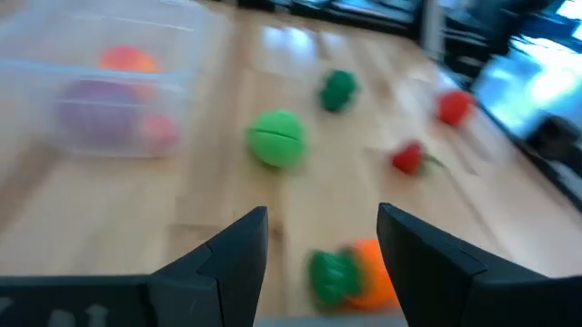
From the camera's view, which way, right or left, would the gripper need to slide to meet the dark green toy pepper seen at <340, 85>?
Right
If this photo were rotated 90 degrees clockwise, would the strawberry seen at <411, 157> end up nearer the bottom or top?
Bottom
